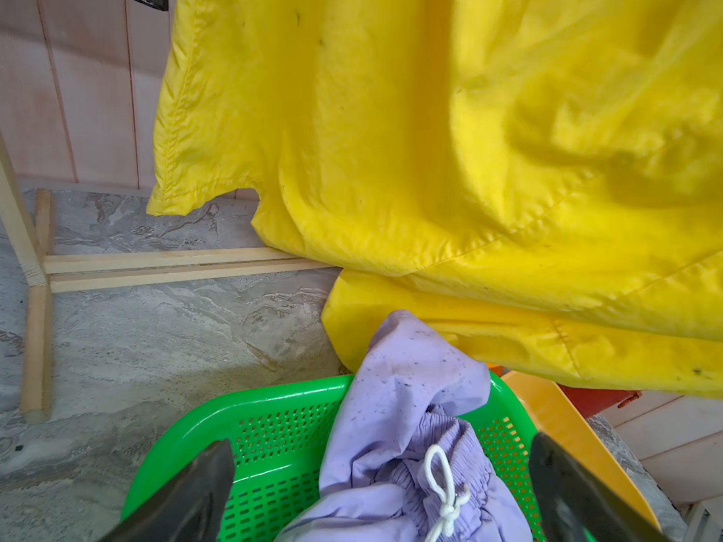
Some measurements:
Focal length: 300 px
(1) To grab the green basket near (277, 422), do I steer left or right? Format: JSON
Solution: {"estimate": "left"}
(2) What distance is the green basket from the camera at (mm)? Format: JSON
Solution: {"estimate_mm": 260}
